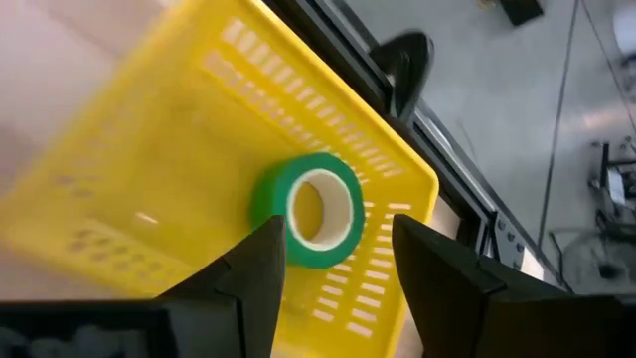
The left/right displacement of the green tape roll at [319, 169] relative to the tool tip is one centimetre to the left.
The z-distance from the camera to the green tape roll at [319, 169] is eighteen centimetres.
